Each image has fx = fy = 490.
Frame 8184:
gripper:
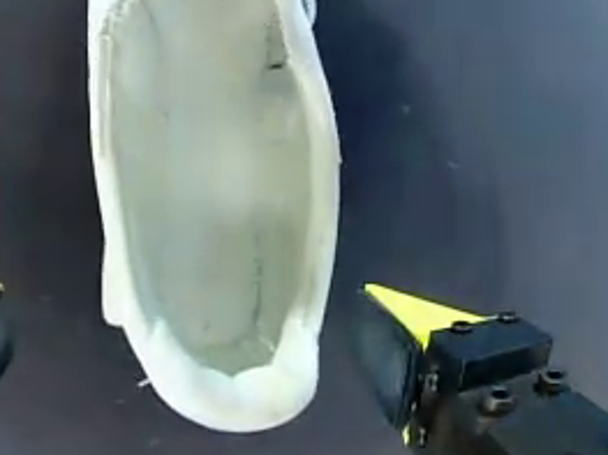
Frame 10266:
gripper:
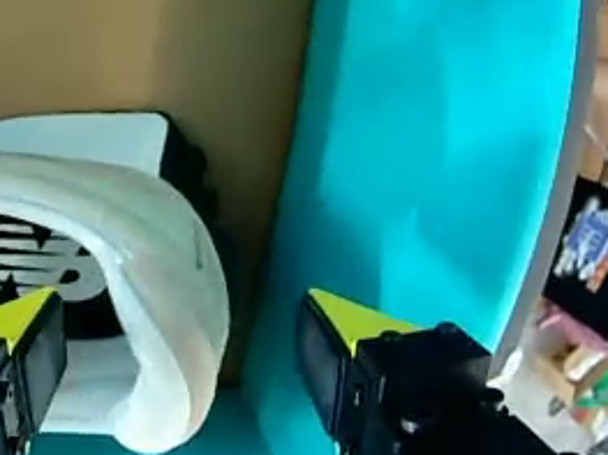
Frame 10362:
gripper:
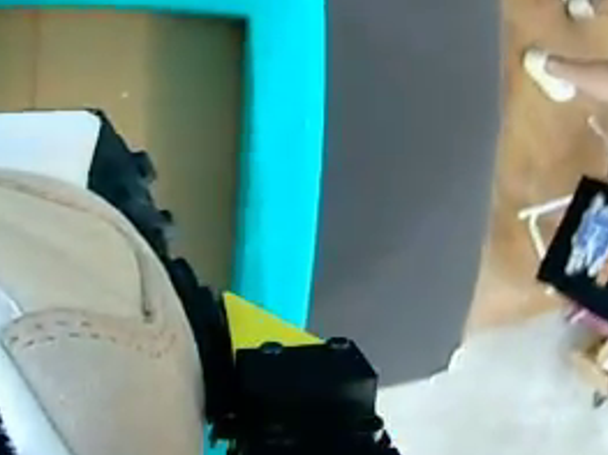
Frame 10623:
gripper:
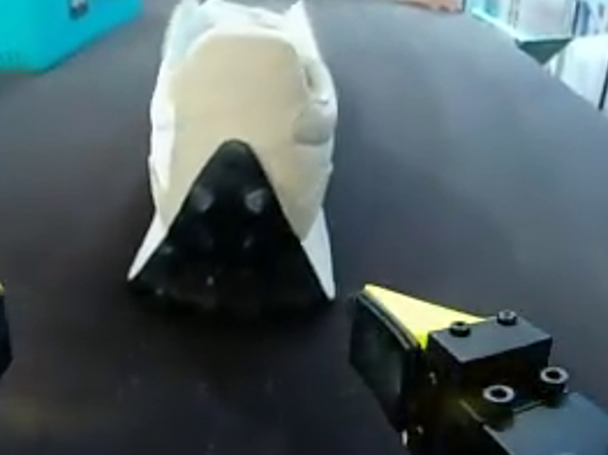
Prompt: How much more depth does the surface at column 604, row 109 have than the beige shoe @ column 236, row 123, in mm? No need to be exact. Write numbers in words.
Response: One thousand five hundred thirty-eight millimetres

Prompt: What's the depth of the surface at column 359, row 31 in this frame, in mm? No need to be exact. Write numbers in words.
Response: Seven hundred thirteen millimetres

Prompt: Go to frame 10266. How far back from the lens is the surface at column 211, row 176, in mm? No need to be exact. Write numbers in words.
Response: Two hundred nine millimetres

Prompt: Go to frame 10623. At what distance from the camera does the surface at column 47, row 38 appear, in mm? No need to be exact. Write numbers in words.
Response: Four hundred forty-nine millimetres

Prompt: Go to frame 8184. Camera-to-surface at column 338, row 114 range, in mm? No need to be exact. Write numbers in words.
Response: Two hundred forty-seven millimetres

